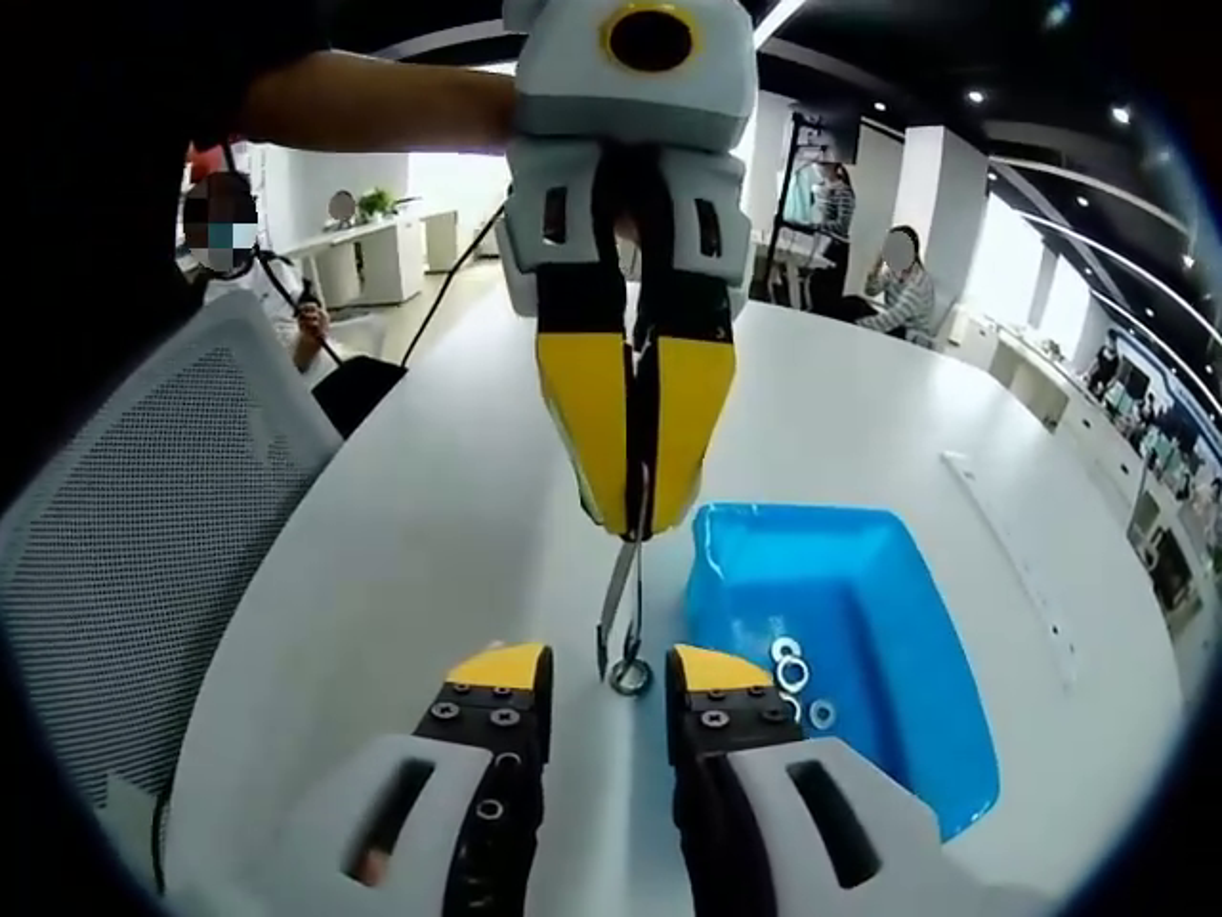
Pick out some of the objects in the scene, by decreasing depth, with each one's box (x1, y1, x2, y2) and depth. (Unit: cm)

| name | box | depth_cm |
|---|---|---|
| round mirror | [328, 191, 357, 224] | 252.6 |
| green potted plant | [357, 187, 395, 224] | 249.8 |
| round mirror | [882, 227, 918, 273] | 142.6 |
| metal washer | [769, 636, 802, 663] | 17.3 |
| metal washer | [607, 659, 653, 697] | 16.1 |
| blue plastic tray | [685, 504, 999, 841] | 14.9 |
| metal washer | [810, 699, 836, 732] | 14.5 |

